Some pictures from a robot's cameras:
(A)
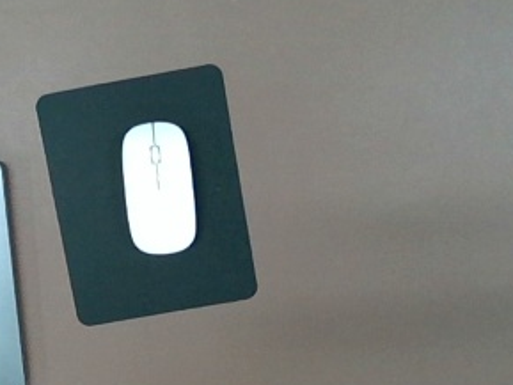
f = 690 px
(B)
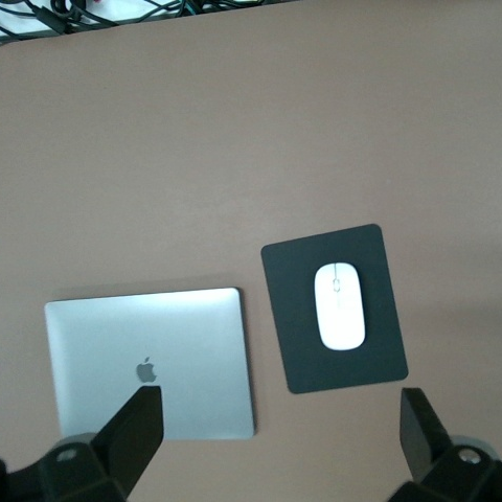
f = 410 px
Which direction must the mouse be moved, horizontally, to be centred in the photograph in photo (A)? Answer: Right
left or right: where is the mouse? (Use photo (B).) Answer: Right
